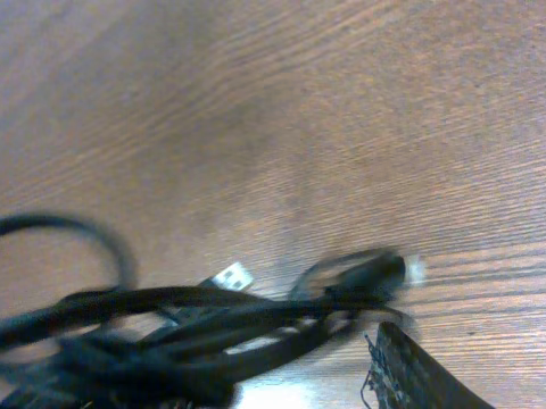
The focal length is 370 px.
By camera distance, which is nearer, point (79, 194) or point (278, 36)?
point (278, 36)

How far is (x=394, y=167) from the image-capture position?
0.212 m

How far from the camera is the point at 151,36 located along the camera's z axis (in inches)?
11.40

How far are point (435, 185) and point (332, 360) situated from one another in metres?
0.139

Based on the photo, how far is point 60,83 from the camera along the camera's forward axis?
355mm

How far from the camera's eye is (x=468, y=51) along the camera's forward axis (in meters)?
0.183

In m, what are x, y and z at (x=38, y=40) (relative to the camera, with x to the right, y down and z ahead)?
(-0.222, -0.156, 0.362)

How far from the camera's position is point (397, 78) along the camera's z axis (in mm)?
203

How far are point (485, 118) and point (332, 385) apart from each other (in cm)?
19.9

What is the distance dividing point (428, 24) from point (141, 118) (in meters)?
0.226

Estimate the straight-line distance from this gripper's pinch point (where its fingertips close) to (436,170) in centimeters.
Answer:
14.6

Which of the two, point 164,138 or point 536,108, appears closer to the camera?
point 536,108

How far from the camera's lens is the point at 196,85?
0.275 m

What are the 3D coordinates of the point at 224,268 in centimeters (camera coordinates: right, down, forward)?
(-3.7, 5.0, 28.9)

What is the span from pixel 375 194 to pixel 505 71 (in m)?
0.093

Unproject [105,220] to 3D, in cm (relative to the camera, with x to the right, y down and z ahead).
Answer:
(-15.6, 1.5, 35.4)

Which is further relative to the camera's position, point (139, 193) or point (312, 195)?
point (139, 193)

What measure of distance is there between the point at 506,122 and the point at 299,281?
158 mm

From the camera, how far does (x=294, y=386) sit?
0.900ft

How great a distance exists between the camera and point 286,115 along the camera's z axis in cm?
24.2

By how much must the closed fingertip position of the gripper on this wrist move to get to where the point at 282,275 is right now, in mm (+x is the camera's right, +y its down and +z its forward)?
(1, 16, 169)

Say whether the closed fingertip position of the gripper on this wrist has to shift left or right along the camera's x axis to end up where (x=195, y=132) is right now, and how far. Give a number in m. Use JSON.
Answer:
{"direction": "left", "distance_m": 0.064}

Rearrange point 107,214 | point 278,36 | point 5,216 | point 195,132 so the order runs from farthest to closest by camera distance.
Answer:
point 5,216, point 107,214, point 195,132, point 278,36

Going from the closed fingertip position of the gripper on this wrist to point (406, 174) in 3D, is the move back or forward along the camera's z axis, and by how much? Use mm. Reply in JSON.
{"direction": "forward", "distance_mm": 114}

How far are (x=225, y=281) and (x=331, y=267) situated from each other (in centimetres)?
9.1

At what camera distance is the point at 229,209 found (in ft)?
0.913

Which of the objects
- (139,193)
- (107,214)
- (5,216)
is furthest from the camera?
(5,216)
